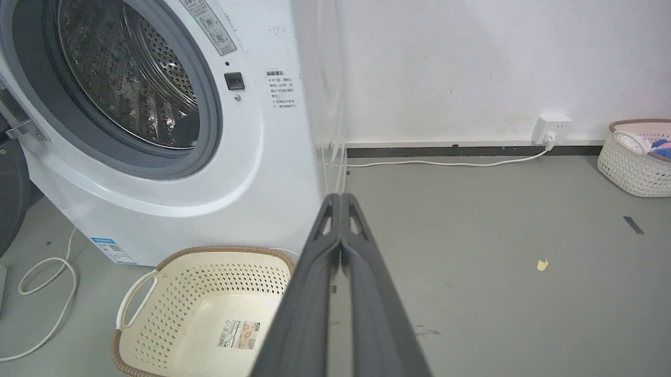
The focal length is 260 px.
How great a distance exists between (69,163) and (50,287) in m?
0.475

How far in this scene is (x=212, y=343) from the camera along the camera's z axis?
0.529 metres

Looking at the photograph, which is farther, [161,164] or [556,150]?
[556,150]

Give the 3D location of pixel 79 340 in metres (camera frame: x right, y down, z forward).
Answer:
(-0.588, 0.363, 0.555)

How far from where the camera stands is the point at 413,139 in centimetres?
92.2

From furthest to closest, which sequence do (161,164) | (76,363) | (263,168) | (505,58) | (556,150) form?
(556,150), (505,58), (76,363), (161,164), (263,168)

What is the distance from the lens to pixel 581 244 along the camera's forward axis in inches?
25.11

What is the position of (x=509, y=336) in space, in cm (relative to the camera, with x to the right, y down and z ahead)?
(35.4, 30.8, 49.9)

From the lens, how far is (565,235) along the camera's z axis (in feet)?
2.175

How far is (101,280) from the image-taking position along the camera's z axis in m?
0.677

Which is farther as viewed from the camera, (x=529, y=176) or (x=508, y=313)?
(x=529, y=176)

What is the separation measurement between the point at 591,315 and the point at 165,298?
892 millimetres

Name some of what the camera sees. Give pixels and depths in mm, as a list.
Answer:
- wall [445,68]: 771 mm

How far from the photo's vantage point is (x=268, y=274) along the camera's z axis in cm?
55.7

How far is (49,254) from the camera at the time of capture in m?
0.756

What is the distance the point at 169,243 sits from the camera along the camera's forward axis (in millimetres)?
575

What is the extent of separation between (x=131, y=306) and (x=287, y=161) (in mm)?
577

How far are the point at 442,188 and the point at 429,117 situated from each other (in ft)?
0.806
